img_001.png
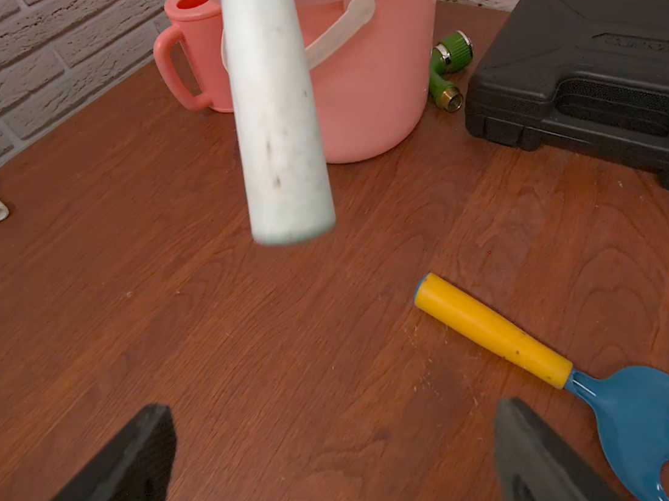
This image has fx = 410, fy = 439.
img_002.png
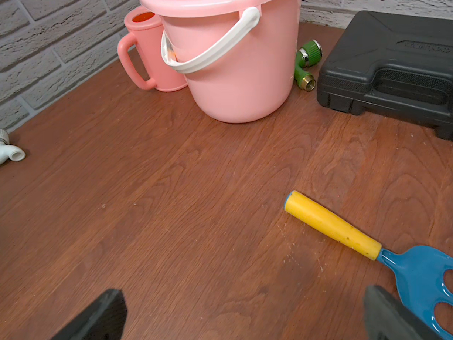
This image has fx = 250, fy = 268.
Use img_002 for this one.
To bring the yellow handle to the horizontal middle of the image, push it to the left.
